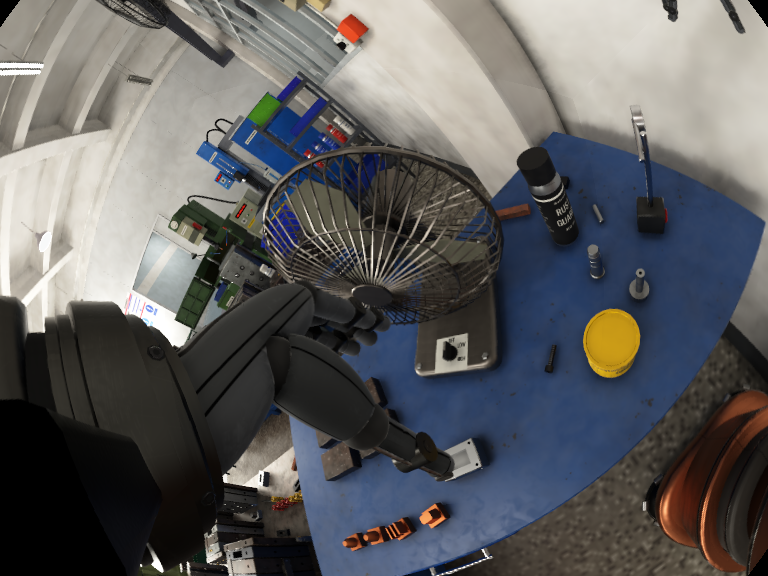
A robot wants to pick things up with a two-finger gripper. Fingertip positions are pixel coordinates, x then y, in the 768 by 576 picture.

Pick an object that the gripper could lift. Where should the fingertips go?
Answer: [[583, 257], [608, 263]]

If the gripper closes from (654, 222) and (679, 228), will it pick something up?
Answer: No

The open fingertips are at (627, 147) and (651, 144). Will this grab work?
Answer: Yes

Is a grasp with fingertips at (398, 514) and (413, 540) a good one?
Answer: Yes

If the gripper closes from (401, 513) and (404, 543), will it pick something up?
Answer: Yes

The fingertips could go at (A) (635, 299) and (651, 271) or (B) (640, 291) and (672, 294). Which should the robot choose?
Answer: A

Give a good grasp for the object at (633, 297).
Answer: [[624, 279], [655, 286]]

